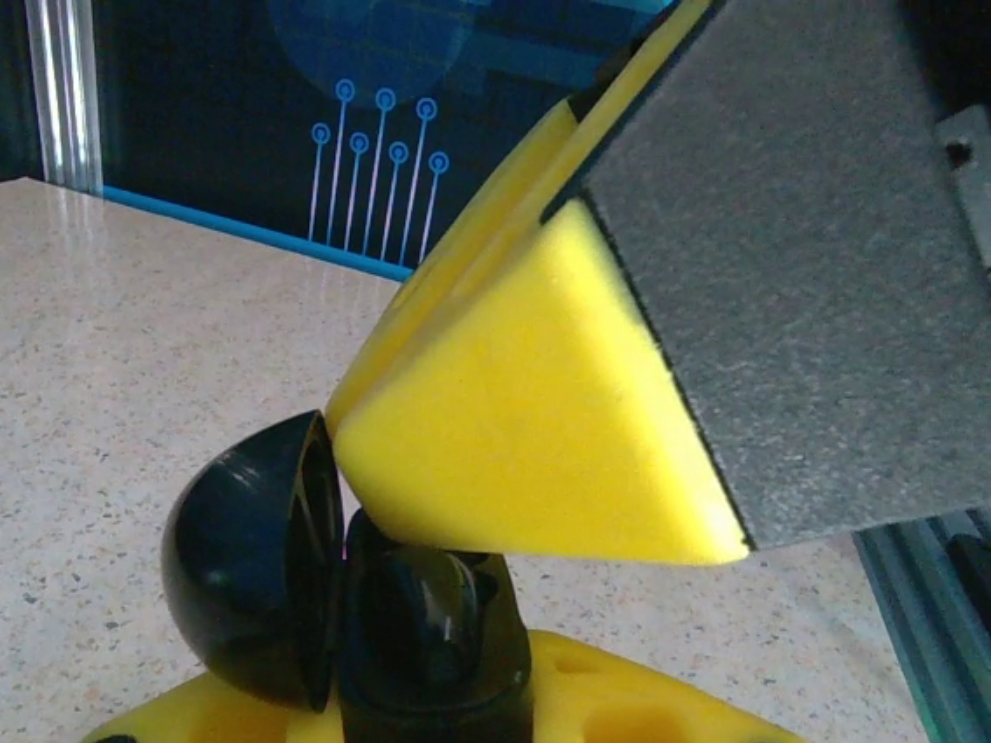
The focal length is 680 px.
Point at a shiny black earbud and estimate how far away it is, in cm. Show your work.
Pixel: (437, 616)
Edges: (336, 673), (530, 673)
Span in pixels = 530 - 336 = 194 px
Actual span: about 1.9 cm
Depth = focal length * actual span / span in pixels = 680 * 1.9 / 194 = 6.7 cm
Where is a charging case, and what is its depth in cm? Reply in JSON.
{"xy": [429, 726], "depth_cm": 6.1}
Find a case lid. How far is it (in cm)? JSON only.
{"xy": [243, 579], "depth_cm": 6.0}
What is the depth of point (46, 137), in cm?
63.5
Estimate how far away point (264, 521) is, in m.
0.06
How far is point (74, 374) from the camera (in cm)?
36.2
